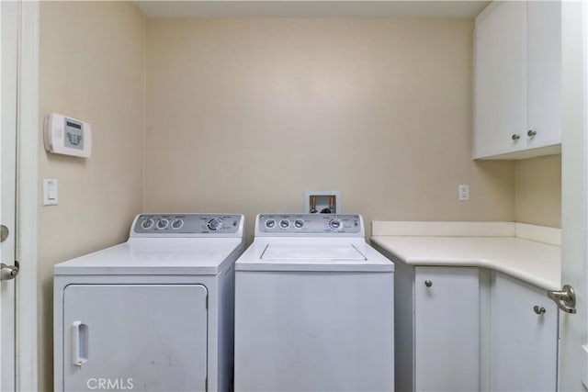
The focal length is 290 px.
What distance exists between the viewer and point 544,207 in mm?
1779

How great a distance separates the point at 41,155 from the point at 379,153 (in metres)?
1.85

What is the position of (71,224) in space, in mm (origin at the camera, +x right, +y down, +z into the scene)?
(-1037, 133, 1364)

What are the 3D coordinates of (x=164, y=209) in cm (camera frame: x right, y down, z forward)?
(-91, 10, 206)

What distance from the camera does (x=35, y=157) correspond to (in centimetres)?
116

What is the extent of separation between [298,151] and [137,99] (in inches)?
45.0

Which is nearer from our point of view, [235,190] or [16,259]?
[16,259]

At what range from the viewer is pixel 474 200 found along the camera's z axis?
204cm

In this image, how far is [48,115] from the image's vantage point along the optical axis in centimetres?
122

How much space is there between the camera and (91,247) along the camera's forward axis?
1506mm

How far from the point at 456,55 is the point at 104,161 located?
2.36 meters

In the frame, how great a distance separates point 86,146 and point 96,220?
395 millimetres

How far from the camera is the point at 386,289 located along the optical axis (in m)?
1.20

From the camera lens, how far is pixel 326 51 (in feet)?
6.74

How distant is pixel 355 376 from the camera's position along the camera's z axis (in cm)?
118

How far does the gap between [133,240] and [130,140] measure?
2.15ft

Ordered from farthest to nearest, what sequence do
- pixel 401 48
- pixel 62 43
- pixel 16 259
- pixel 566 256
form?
pixel 401 48, pixel 62 43, pixel 16 259, pixel 566 256

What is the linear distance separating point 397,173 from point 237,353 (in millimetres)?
1519

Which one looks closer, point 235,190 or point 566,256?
point 566,256

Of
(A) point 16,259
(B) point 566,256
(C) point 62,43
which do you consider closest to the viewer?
(B) point 566,256

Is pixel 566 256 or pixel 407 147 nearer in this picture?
pixel 566 256

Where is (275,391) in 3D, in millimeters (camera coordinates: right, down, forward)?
(-76, 791, 1185)

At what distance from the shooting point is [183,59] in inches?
81.5
